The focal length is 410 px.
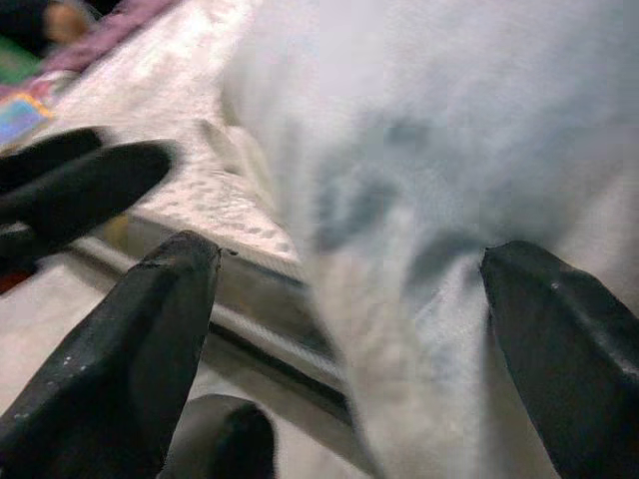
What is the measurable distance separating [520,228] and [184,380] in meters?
0.079

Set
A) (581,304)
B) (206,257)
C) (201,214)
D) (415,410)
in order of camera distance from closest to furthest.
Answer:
(581,304)
(206,257)
(415,410)
(201,214)

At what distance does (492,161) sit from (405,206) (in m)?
0.026

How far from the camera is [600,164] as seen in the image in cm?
8.2

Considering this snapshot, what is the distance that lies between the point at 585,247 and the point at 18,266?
19.1 centimetres

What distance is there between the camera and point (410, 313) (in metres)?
0.112

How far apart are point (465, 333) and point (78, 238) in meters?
0.155

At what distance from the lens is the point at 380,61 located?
0.110 metres

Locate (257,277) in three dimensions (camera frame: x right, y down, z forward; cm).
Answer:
(-4.1, 2.8, 26.4)

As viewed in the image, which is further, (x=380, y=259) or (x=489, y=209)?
(x=380, y=259)

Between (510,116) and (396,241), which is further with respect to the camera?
(396,241)

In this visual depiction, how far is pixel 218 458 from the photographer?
8.7 centimetres

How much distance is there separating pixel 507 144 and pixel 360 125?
40 mm

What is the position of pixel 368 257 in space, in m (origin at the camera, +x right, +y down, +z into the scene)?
(0.014, 0.007, 0.121)

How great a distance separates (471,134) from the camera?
0.093 meters

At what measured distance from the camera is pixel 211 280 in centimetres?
9.5

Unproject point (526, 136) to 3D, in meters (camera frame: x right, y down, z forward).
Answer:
(0.043, -0.021, 0.086)

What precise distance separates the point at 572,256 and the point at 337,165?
0.065 metres

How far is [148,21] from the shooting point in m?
0.953

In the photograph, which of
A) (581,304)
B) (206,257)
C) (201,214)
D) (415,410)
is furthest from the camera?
(201,214)

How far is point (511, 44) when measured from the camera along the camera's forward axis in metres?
0.086

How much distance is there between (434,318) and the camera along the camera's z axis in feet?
0.349
